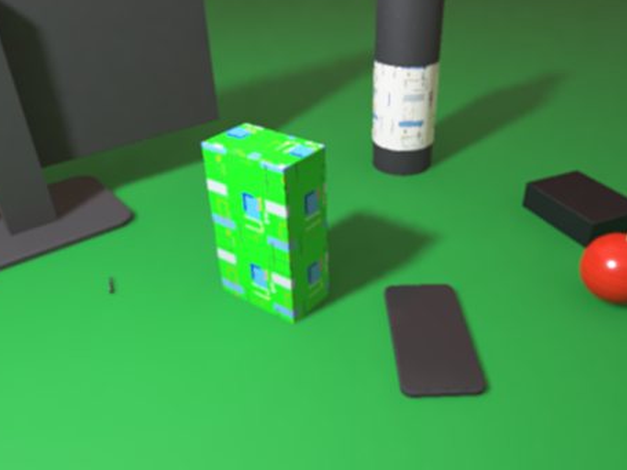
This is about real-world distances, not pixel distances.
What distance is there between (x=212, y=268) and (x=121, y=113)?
0.258 m

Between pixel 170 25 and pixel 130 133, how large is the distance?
0.147 metres

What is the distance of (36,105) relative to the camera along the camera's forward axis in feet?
2.269

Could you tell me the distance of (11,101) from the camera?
64.9 centimetres

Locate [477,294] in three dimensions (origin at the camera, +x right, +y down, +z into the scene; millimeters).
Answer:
(171, 62, 594)

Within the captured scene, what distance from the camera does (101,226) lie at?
2.357ft

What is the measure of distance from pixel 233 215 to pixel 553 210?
395mm

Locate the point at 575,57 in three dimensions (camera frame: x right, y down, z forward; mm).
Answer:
(606, -411, 1328)

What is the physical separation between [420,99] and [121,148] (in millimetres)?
488

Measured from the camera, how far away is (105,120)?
2.456ft

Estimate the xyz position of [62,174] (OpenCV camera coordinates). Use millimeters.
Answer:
(-372, -89, 873)

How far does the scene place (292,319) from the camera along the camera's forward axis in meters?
0.562

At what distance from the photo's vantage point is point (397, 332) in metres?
0.536

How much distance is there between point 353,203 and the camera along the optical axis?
30.27 inches

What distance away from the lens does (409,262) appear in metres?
0.647

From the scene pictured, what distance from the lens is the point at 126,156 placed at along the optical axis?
92.2cm
